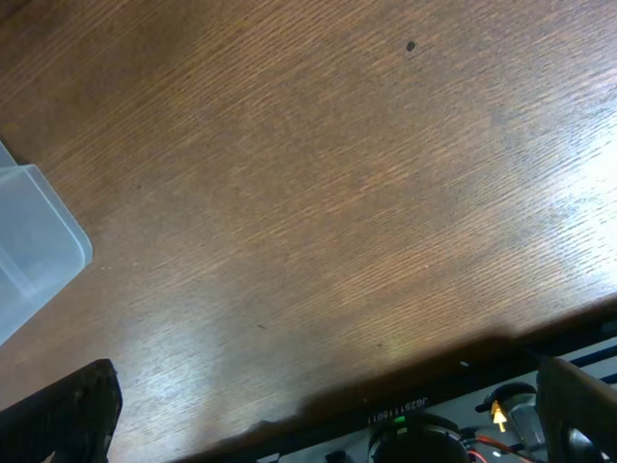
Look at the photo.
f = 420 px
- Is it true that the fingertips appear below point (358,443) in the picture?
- No.
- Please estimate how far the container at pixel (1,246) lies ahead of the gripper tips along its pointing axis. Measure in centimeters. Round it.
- Approximately 18cm.
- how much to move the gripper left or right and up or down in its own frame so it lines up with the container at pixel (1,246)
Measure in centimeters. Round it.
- The gripper should go 22cm left and 6cm down.
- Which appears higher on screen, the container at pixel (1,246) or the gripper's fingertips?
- The container at pixel (1,246) is higher in the 2D image.
